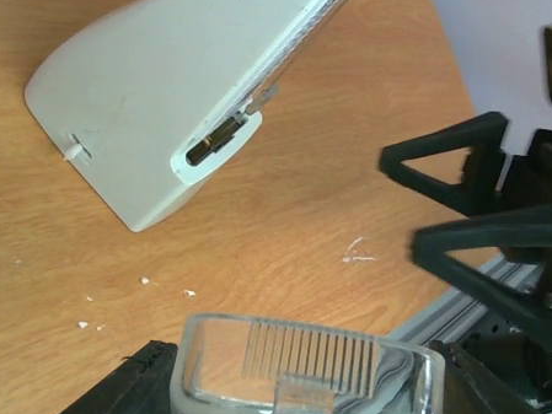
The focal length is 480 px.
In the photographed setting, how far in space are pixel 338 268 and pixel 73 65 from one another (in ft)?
0.835

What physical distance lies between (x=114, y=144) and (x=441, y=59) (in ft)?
1.779

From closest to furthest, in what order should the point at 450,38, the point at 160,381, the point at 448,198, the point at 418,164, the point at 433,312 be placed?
the point at 160,381
the point at 448,198
the point at 433,312
the point at 418,164
the point at 450,38

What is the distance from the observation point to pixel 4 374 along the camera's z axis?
0.234 m

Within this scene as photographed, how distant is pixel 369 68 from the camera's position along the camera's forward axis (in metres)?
0.526

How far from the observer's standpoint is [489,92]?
694 mm

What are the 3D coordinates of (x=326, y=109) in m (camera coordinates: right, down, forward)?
(0.048, -0.092, 0.454)

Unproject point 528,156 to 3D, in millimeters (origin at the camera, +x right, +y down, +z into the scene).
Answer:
(144, -29, 266)

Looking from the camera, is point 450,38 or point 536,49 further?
point 450,38

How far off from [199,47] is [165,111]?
0.040m

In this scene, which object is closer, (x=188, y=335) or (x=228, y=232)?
(x=188, y=335)

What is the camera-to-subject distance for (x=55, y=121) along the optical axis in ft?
0.875

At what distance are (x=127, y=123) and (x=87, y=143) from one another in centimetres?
3.4

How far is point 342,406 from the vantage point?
0.079m

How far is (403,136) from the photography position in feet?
1.747

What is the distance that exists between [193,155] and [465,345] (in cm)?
36.5

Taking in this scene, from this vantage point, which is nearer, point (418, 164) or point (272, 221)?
point (272, 221)

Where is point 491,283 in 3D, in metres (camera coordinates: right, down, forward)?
(0.093, 0.033, 0.202)

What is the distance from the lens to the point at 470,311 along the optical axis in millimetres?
523

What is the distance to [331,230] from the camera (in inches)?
16.21

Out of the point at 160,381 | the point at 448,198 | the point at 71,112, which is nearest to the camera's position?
the point at 160,381

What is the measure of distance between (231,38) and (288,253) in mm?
207

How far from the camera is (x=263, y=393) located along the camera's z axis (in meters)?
0.081
